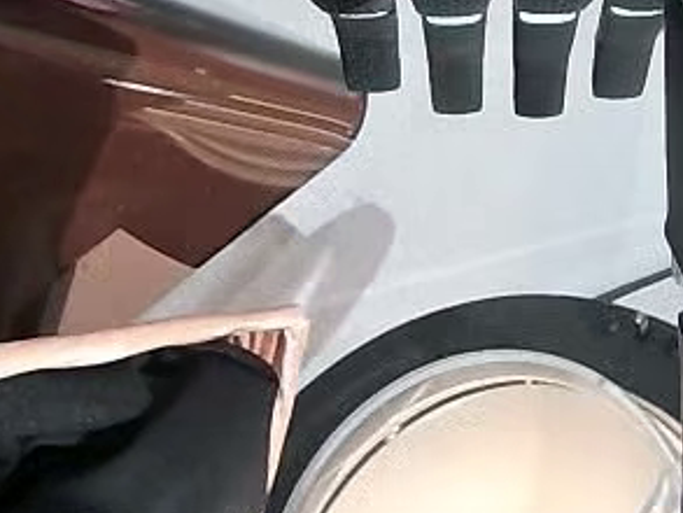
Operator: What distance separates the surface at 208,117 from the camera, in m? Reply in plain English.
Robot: The surface at 208,117 lies at roughly 0.339m from the camera.
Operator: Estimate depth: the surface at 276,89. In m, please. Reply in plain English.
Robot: The surface at 276,89 has a depth from the camera of 0.338m.
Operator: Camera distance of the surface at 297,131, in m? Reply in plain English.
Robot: The surface at 297,131 has a depth from the camera of 0.361m.
